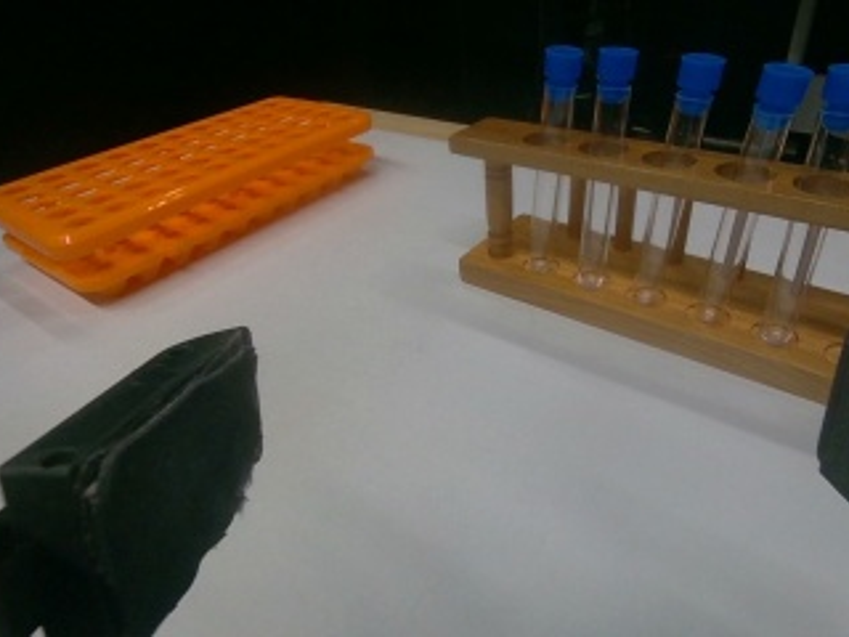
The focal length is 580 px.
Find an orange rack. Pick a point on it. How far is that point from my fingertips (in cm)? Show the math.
Where the fingertips would meet: pixel (524, 351), depth: about 11.2 cm
Orange rack: pixel (118, 216), depth: about 32.4 cm
Forward = object depth - fingertip depth = 32.4 - 11.2 = 21.2 cm
Right of the fingertips: about -21.3 cm
Down from the fingertips: about -6.4 cm
Total distance = sqrt(forward^2 + right^2 + down^2) = sqrt(21.2^2 + (-21.3)^2 + (-6.4)^2) = 30.7 cm
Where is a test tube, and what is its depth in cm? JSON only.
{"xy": [786, 78], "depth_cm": 19.6}
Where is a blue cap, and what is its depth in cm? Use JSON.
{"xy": [701, 65], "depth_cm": 21.6}
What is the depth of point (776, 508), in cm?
20.1
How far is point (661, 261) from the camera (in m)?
0.273
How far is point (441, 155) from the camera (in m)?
0.503
